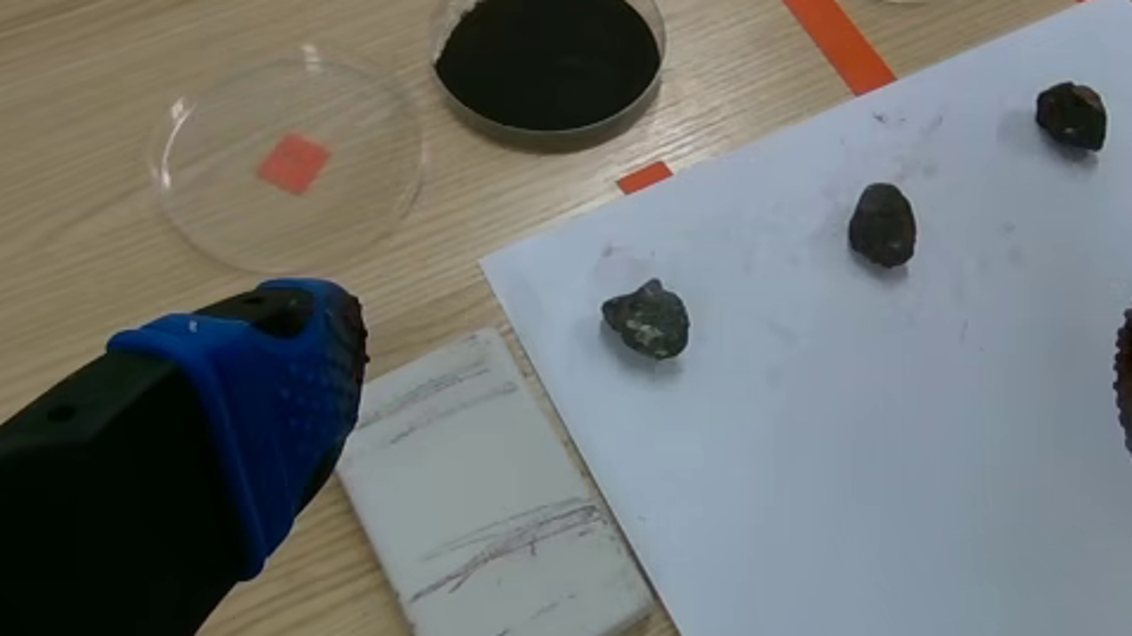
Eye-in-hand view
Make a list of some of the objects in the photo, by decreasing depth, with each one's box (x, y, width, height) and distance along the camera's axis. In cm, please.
- dark rock: [1037, 83, 69, 69]; 34.8 cm
- clear petri dish: [150, 45, 272, 228]; 33.3 cm
- dark rock: [847, 183, 69, 85]; 32.0 cm
- dark rock: [603, 280, 88, 81]; 29.8 cm
- blue plastic object: [107, 280, 258, 299]; 9.6 cm

